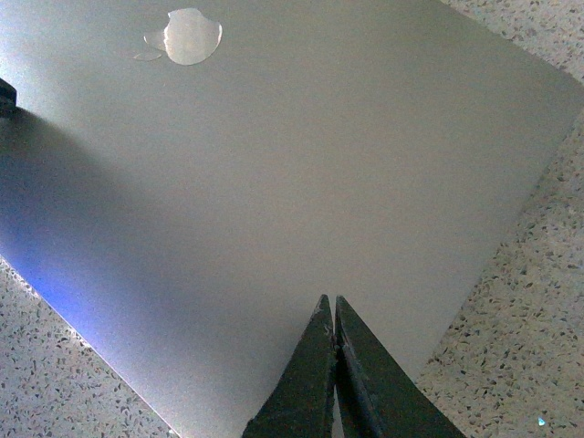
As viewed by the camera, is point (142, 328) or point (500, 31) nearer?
point (142, 328)

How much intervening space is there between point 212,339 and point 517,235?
145 mm

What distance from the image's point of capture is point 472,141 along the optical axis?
16.4 cm

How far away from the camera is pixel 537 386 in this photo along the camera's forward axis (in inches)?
6.23

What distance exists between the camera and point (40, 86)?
0.599 ft

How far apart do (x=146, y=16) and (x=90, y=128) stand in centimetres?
6.5

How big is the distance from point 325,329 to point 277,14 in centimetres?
15.6

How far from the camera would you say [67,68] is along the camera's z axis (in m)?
0.182

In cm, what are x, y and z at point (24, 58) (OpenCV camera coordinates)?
(-14.0, -8.6, 18.8)

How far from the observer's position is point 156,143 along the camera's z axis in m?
0.161

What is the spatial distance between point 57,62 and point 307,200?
15.1 cm

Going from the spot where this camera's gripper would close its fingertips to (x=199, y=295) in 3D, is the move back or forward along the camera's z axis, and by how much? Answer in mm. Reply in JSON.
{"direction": "forward", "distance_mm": 42}

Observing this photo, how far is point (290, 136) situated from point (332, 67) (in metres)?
0.040

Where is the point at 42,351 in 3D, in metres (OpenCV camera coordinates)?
(-0.127, 0.065, 0.183)

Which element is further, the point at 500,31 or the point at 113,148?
the point at 500,31

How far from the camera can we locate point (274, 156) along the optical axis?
150 mm

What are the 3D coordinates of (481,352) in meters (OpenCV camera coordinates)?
(0.085, 0.058, 0.162)

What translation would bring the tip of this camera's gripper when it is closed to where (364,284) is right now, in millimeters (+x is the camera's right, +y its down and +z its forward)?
(21, 2, 46)

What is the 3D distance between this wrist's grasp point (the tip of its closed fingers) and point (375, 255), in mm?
53

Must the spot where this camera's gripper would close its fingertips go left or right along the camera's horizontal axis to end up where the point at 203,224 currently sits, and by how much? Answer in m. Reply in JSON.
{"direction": "left", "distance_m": 0.044}

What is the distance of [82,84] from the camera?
0.179 meters

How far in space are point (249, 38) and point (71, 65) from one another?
0.304 ft

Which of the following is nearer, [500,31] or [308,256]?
[308,256]

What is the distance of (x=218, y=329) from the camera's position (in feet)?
0.456

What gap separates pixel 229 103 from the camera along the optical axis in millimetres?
162

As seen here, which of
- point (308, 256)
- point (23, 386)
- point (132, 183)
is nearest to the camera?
point (308, 256)

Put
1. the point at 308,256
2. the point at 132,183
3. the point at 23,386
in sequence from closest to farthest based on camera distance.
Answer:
1. the point at 308,256
2. the point at 132,183
3. the point at 23,386
